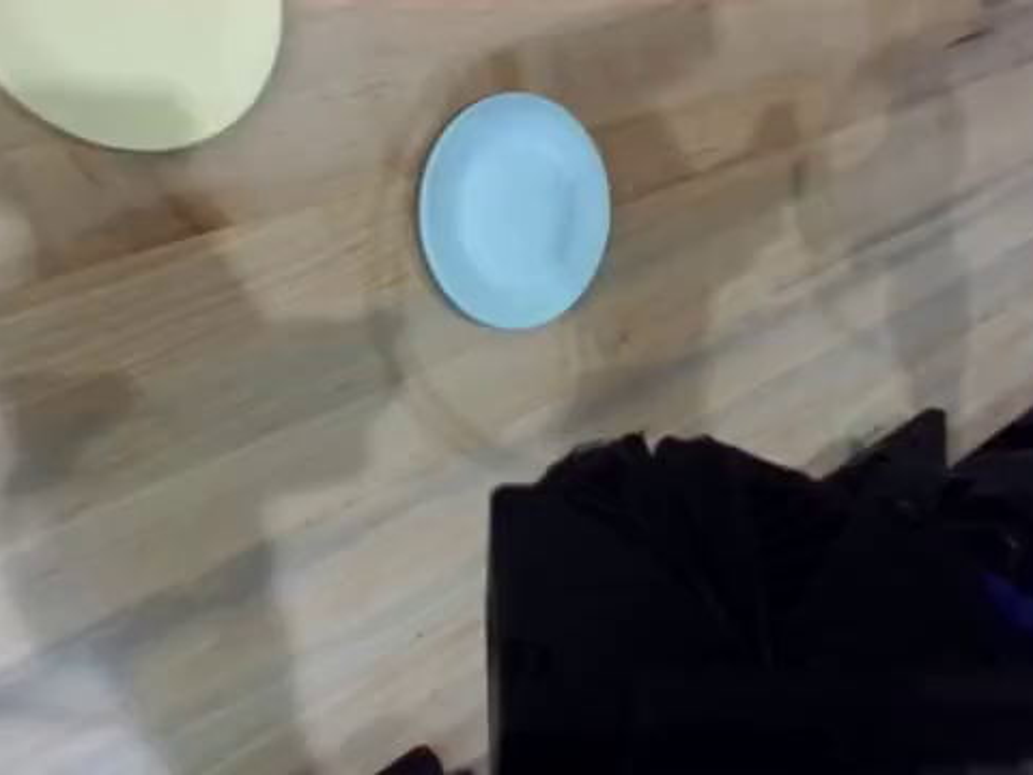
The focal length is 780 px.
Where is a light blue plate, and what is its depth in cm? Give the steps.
Position in the image: (515, 207)
Opposite edges: (514, 93), (514, 328)
Apparent span = 328 - 93 = 235 px
True span ~ 11.4 cm
Distance = focal length * true span / apparent span = 780 * 11.4 / 235 = 37.8 cm
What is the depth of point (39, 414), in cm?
30.1
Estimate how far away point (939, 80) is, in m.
0.57
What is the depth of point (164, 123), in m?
0.30
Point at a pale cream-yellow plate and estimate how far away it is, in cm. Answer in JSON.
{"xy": [115, 63], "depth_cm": 29.2}
